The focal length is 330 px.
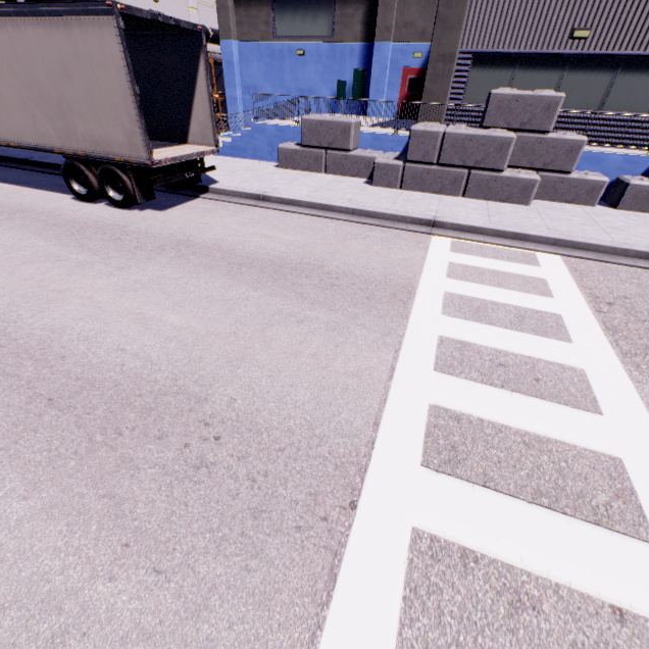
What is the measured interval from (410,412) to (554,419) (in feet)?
5.23

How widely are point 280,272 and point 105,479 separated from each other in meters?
4.22

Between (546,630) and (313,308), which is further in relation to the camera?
(313,308)

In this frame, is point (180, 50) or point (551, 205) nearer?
point (180, 50)

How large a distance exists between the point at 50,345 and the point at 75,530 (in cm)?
272

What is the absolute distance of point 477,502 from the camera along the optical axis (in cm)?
283

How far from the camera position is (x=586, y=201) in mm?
10212

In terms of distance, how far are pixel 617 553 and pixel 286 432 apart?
9.46 ft

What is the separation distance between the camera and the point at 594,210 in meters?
9.86

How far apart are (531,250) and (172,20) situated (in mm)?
9715

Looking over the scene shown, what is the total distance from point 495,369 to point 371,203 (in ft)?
21.9

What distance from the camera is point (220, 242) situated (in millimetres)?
7297

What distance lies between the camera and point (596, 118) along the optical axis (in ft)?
36.4

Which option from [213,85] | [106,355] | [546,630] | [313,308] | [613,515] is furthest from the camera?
[213,85]

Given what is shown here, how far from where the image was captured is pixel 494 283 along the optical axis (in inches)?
246

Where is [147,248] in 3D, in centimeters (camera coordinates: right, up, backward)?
(-372, 160, -686)

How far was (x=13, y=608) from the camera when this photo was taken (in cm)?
214

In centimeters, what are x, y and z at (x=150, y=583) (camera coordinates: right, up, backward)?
(-121, -181, -228)

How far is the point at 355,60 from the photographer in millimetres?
19236

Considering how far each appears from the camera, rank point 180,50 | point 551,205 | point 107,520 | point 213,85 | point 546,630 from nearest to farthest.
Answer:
point 546,630 < point 107,520 < point 180,50 < point 551,205 < point 213,85

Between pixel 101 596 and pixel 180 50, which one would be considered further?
pixel 180 50

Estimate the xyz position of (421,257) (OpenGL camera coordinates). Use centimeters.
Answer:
(212, 145, -709)

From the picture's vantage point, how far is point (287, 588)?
7.51 ft
